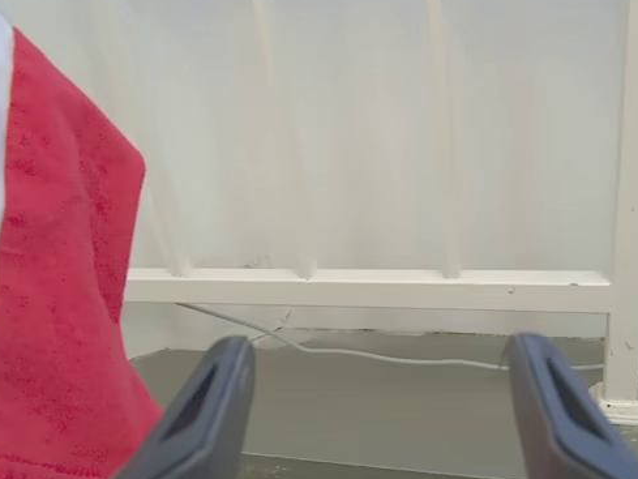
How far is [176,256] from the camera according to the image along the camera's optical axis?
92.6 centimetres

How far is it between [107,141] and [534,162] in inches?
32.32

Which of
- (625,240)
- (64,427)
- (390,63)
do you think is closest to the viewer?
(64,427)

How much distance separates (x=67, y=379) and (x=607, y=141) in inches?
34.59

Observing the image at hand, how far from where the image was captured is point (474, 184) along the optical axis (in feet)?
3.256

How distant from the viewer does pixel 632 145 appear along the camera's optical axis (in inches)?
26.25

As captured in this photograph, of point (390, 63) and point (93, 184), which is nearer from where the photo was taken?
point (93, 184)

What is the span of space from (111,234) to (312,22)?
81.7 cm

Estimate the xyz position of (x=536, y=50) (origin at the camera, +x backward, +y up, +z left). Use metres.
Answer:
(-0.892, 0.259, -0.299)

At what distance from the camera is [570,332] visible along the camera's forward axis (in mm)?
955

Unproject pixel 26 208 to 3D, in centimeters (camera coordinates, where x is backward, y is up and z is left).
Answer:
(-18.9, 0.9, 8.4)

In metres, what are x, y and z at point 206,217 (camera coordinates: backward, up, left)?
(-1.144, 0.036, 0.197)

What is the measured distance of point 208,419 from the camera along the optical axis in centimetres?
9.1

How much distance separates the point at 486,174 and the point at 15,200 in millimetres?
868

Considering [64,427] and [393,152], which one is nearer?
[64,427]

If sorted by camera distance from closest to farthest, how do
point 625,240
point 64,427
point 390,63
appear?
point 64,427 < point 625,240 < point 390,63

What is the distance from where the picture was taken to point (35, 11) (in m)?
0.948

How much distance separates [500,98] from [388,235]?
0.280 meters

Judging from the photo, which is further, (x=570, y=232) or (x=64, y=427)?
(x=570, y=232)

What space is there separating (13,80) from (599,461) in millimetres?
188

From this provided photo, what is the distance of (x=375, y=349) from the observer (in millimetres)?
1030

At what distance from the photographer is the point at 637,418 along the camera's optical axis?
0.752 meters

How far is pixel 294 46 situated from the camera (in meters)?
1.001
